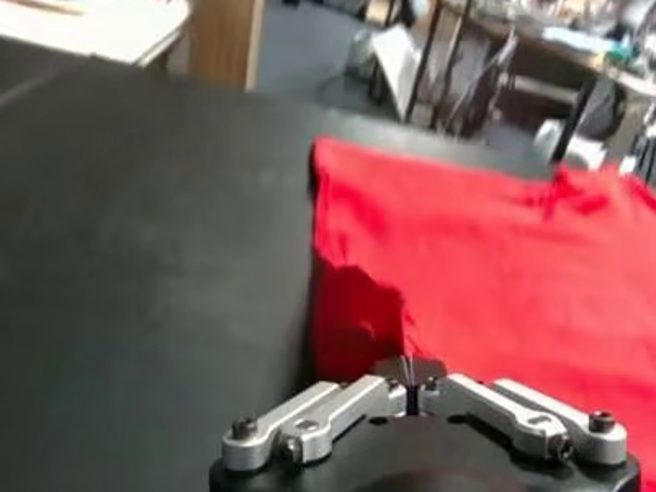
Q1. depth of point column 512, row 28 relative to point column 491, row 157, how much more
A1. 1484 millimetres

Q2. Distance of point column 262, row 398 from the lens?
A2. 284 millimetres

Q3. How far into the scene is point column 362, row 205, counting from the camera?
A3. 471 millimetres

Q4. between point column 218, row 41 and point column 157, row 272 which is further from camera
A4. point column 218, row 41

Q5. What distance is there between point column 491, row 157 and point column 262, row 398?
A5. 496 millimetres

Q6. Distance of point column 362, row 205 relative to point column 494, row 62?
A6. 1903 millimetres

